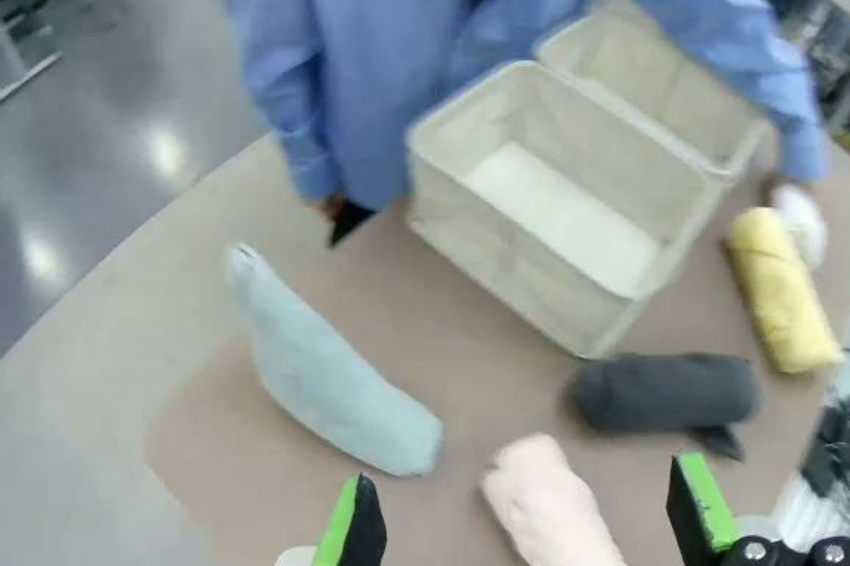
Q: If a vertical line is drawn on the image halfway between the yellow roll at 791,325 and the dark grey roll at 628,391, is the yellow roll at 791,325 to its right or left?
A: Right.
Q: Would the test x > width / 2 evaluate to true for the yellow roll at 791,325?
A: Yes.
